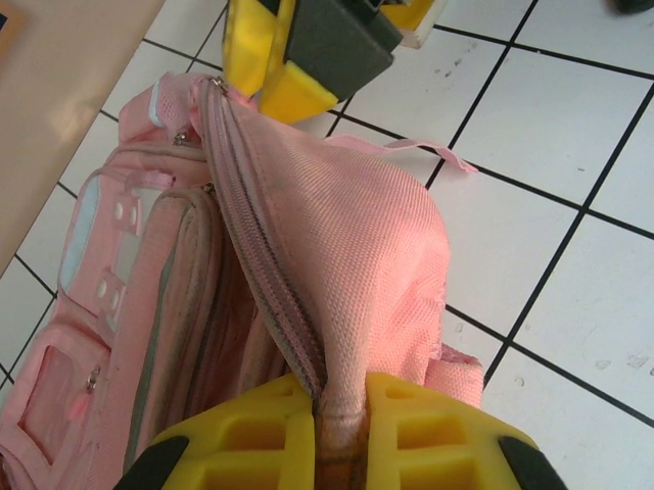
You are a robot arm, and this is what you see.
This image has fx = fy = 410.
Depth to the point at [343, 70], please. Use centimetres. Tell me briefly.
19.4 centimetres.
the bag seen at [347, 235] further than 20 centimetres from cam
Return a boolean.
false
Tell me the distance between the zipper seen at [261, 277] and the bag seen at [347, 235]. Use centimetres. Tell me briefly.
2.1 centimetres or so.
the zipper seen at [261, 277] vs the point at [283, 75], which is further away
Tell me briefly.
Probably the point at [283, 75].
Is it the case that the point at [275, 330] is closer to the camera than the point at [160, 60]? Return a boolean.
true
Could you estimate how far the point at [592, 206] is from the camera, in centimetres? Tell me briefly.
Estimated at 26.1 centimetres.
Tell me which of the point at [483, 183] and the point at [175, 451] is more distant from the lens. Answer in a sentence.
The point at [483, 183] sits farther back.
